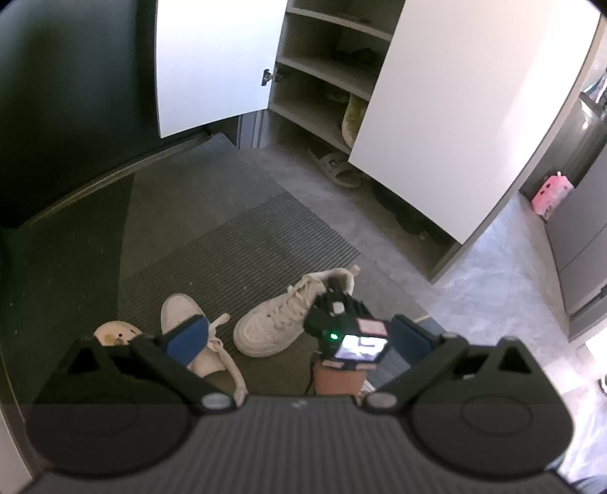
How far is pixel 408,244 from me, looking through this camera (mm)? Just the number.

851

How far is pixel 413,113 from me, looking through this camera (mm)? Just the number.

548

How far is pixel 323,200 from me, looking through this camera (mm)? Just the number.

890

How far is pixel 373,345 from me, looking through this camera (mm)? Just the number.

356

